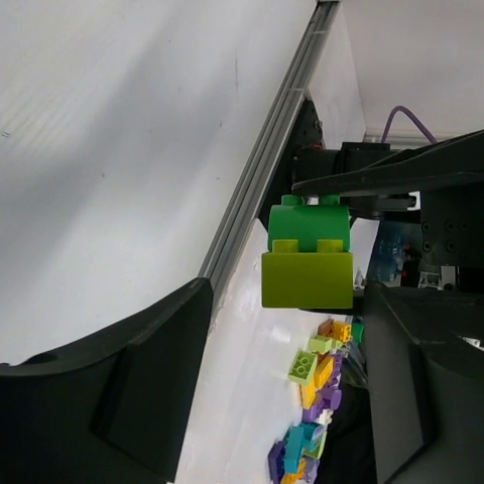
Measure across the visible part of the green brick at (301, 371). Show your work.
Real size ≈ 5.2 cm
Edges: (298, 382), (308, 352)
Size in the image = √((308 - 298)² + (382 - 352)²) = 32 px
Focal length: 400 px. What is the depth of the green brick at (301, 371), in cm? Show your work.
Depth = focal length × real size / size in the image = 400 × 5.2 / 32 = 65.0 cm
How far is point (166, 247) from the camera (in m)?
0.32
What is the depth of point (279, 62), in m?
0.46
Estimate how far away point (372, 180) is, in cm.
15.5
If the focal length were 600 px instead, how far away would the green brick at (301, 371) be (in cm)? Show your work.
Depth = focal length × real size / size in the image = 600 × 5.2 / 32 = 97.5 cm
